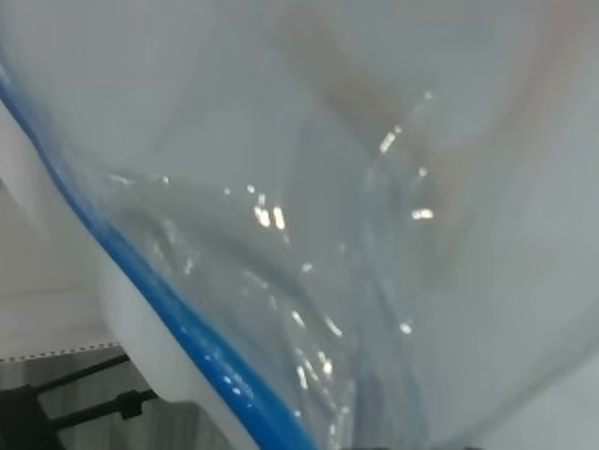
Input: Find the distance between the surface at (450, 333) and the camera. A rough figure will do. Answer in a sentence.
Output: The surface at (450, 333) is at a depth of 35 centimetres.
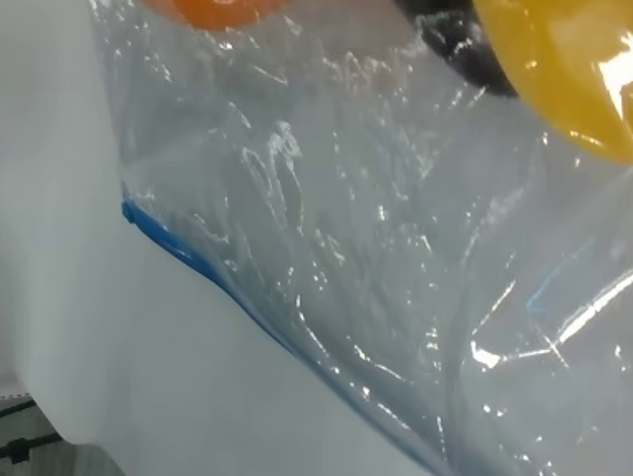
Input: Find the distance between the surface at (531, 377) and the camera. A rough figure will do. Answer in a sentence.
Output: The surface at (531, 377) is at a depth of 28 centimetres.
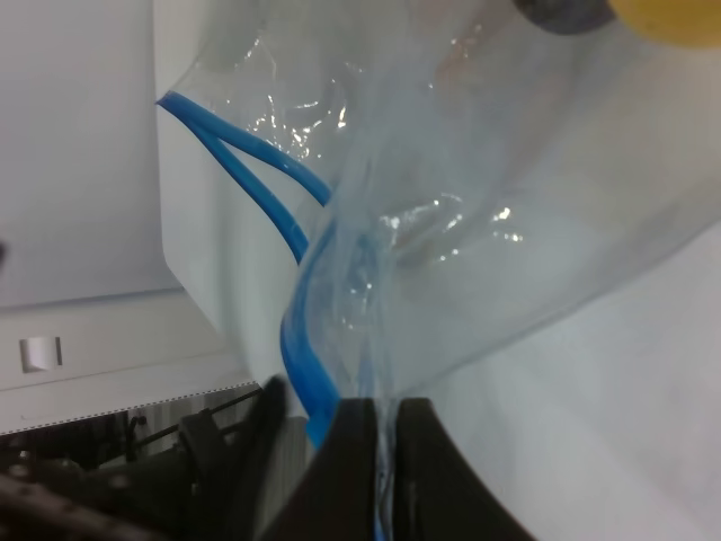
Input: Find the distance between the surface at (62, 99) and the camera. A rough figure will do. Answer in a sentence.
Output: The surface at (62, 99) is at a depth of 84 centimetres.
